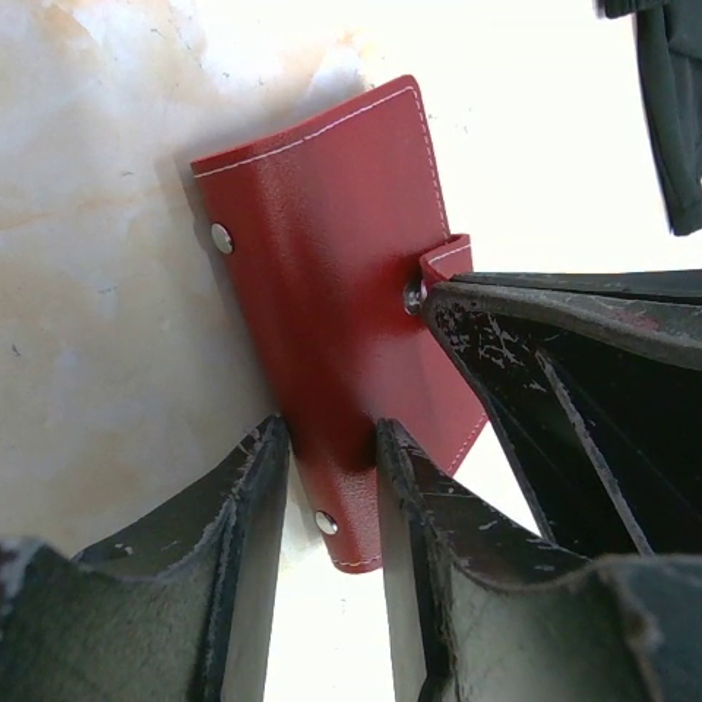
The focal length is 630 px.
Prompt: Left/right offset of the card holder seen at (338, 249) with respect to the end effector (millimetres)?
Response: 3 mm right

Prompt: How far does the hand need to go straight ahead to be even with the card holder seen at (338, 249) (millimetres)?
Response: about 25 mm

